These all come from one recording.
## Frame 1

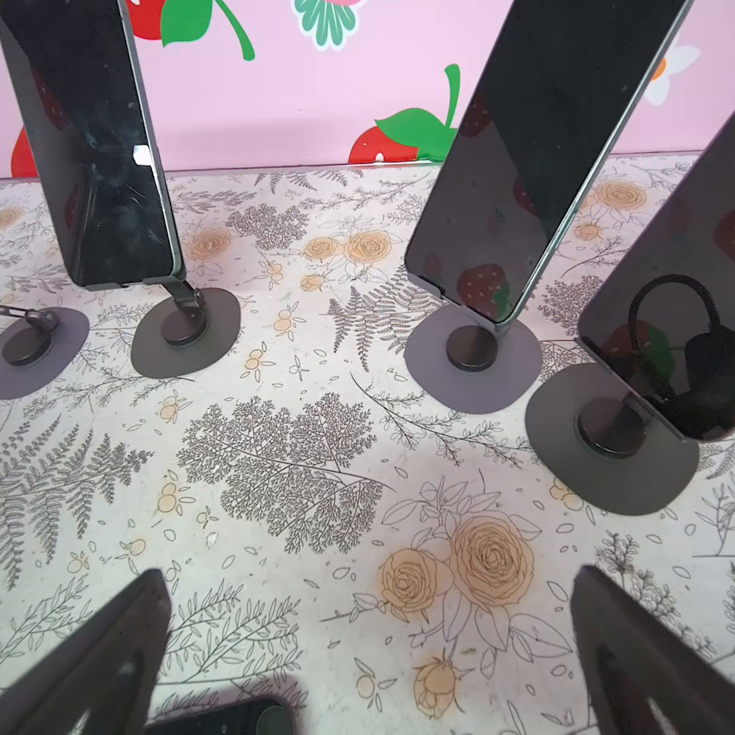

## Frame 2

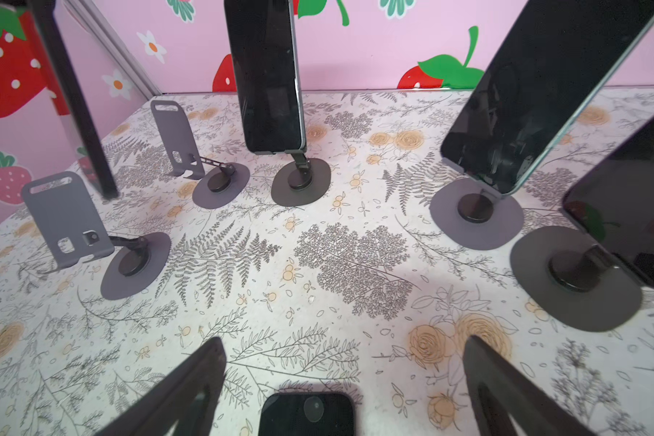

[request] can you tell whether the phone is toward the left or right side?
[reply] right
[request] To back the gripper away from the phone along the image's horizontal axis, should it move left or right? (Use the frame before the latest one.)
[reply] right
